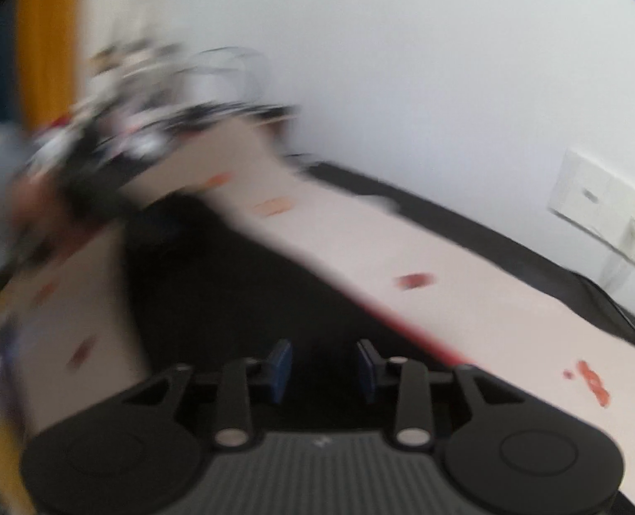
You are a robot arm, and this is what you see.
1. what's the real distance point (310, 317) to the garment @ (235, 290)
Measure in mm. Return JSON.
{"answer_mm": 79}
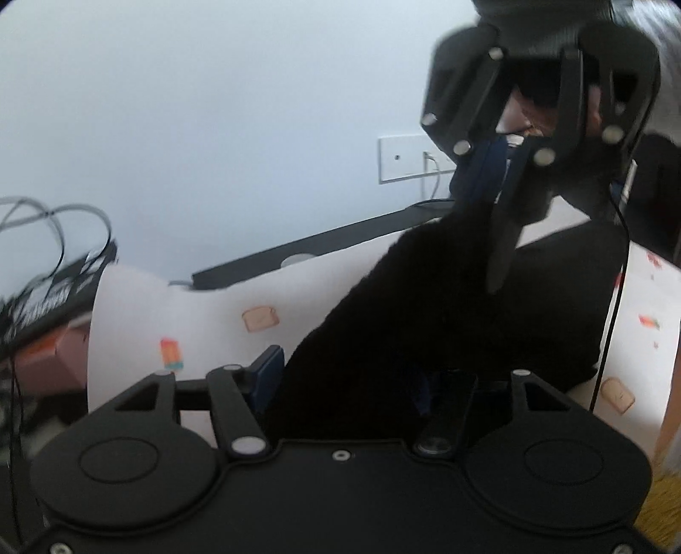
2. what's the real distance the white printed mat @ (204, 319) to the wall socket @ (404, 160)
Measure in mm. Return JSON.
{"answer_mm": 508}
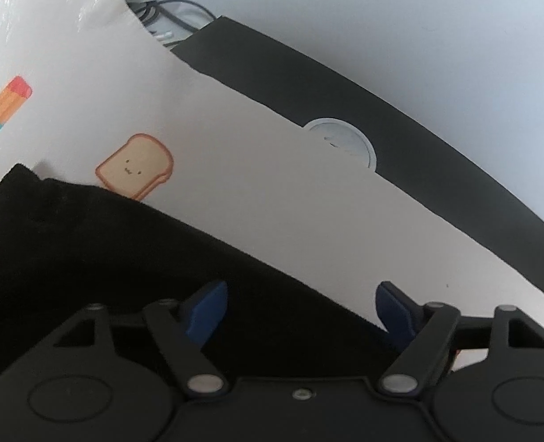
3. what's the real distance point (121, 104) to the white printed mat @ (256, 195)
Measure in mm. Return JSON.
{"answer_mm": 88}
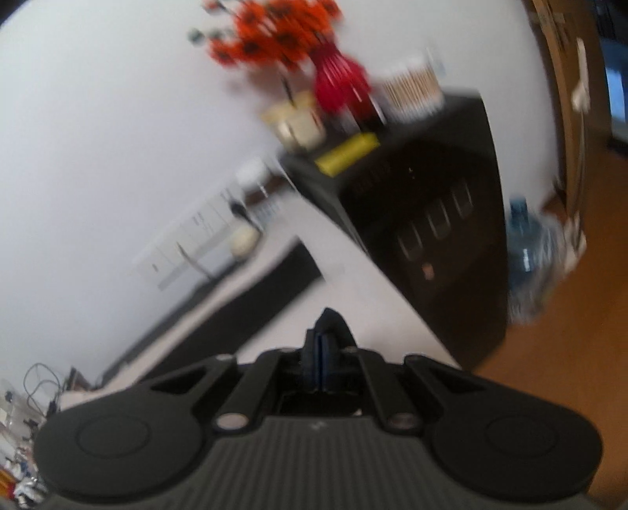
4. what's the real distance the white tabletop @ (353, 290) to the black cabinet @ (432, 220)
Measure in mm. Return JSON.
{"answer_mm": 184}
